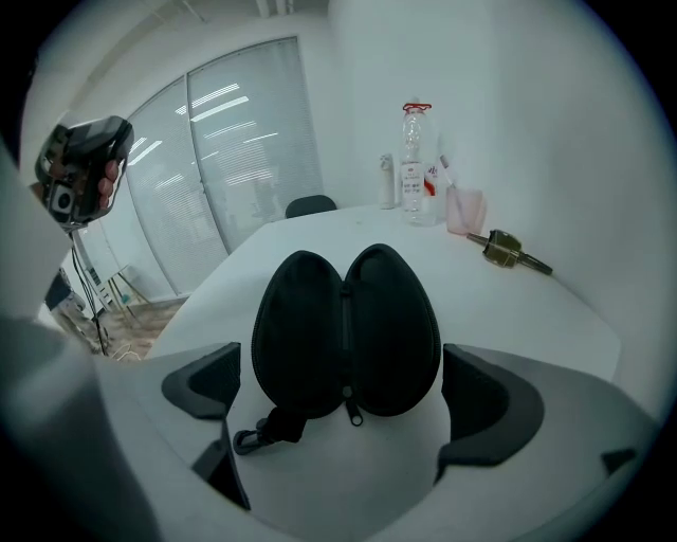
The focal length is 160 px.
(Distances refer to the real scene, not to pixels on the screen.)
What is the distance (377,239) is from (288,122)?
1451mm

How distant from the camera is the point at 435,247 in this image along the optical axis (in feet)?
0.881

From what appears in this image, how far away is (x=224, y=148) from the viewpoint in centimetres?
105.4

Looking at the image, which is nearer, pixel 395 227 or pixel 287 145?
pixel 395 227

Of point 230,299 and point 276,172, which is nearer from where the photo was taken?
point 230,299

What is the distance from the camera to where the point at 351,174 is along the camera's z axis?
1118 millimetres

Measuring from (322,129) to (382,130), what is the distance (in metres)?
0.811

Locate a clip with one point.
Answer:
[257, 434]

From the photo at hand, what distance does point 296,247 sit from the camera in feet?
1.209

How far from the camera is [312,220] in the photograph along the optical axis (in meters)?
0.584

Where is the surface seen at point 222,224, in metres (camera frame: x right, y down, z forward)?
(-1.143, -0.438, 1.393)

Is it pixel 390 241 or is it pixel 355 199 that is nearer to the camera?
pixel 390 241

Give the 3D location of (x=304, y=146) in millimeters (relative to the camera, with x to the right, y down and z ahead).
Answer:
(-269, -1042, 1161)

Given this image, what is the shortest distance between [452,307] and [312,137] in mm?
1550

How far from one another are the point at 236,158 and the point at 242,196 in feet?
1.167

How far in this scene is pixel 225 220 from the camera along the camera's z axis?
54.29 inches

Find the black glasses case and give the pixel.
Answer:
(347, 329)

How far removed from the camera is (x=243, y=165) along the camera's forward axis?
1165mm

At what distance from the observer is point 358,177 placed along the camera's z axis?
3.294ft
